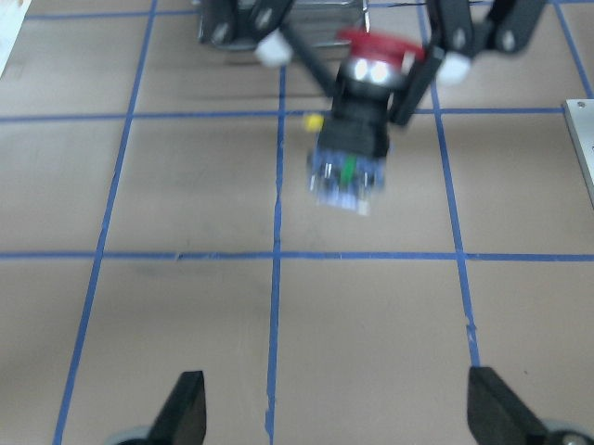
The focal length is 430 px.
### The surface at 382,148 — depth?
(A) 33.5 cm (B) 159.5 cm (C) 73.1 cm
(A)

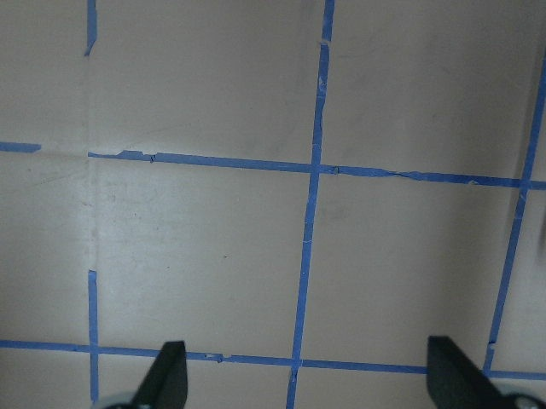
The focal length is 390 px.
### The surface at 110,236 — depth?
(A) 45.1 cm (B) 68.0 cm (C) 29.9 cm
(A)

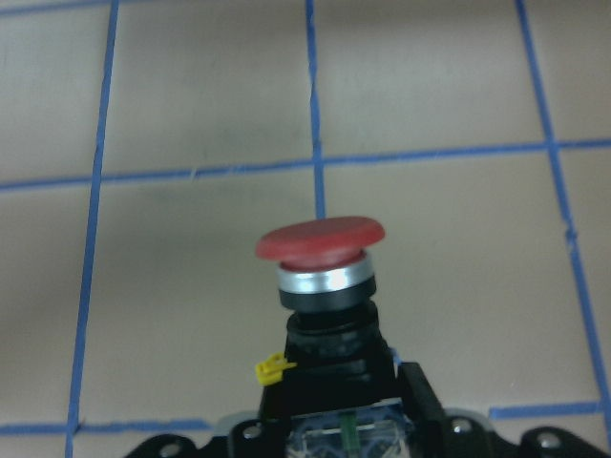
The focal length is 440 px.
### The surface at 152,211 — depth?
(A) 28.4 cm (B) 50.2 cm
(B)

